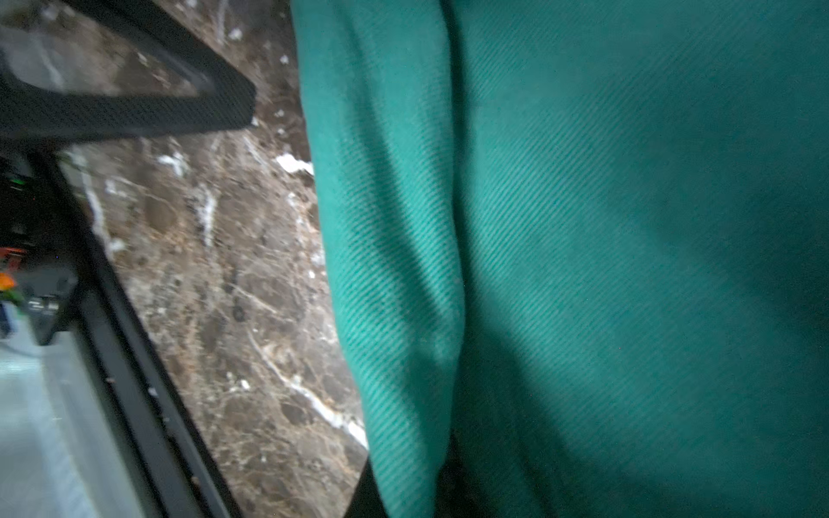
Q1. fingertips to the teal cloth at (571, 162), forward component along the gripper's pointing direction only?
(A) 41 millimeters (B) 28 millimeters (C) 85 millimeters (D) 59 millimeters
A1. (B)

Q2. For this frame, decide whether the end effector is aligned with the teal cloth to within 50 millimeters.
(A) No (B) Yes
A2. (A)

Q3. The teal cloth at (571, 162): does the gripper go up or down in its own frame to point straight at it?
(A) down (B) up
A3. (B)

